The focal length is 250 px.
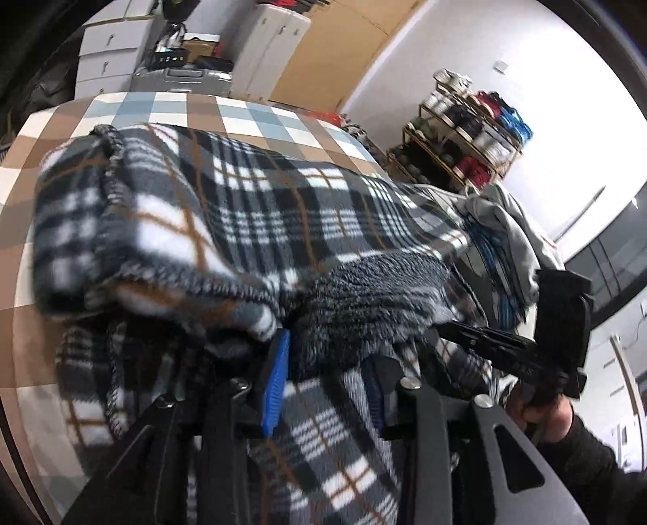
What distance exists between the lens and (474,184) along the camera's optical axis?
3.799 feet

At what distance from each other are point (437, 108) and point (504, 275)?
127.7 cm

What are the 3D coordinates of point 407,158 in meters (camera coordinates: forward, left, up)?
(1.450, -0.557, 0.764)

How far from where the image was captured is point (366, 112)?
1812 mm

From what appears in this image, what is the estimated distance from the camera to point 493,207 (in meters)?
0.362

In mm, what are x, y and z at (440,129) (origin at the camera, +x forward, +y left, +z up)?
(1208, -715, 887)

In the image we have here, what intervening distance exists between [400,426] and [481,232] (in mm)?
441

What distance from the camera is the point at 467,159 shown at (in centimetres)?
114.2

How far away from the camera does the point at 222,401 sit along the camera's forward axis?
67 mm

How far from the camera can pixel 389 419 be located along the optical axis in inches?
2.54

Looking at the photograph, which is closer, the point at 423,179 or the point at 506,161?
the point at 506,161

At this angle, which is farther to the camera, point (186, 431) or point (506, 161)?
point (506, 161)

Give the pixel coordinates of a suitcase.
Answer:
[182, 81]

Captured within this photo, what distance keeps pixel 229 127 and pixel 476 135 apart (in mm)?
1345

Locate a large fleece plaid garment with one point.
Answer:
[251, 226]

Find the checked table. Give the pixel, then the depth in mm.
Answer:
(243, 117), 397 mm

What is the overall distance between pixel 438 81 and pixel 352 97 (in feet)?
3.258

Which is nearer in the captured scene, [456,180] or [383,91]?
[456,180]

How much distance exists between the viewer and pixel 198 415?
0.209 ft

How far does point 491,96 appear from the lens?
916mm
